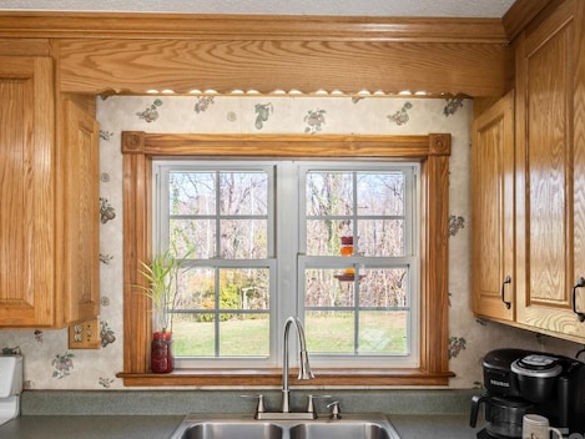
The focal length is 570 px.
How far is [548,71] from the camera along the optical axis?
1693 mm

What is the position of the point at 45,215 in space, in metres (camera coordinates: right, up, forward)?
(-0.84, 0.01, 1.91)

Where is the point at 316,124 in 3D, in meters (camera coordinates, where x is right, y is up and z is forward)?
(0.10, 0.39, 2.36)

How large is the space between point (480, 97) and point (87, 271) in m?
1.65

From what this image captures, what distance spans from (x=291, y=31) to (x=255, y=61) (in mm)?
162

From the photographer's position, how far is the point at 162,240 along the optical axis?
2.43 metres

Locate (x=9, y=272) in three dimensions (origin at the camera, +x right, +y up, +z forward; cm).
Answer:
(-96, -18, 191)

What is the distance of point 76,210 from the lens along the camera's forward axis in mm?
2044

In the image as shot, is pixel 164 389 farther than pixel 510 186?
Yes

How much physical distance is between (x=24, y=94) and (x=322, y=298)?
1392 millimetres

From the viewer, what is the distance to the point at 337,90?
2.02 metres

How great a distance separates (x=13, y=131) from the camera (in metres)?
1.93

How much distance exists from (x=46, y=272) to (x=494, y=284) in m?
1.56

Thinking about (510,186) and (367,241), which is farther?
(367,241)

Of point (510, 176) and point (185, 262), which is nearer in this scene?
point (510, 176)

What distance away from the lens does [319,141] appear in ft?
7.67

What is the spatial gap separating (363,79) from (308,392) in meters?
1.22

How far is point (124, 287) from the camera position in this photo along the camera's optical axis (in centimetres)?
229

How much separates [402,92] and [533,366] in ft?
3.34

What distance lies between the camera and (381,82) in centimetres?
203

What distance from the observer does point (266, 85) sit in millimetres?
2009
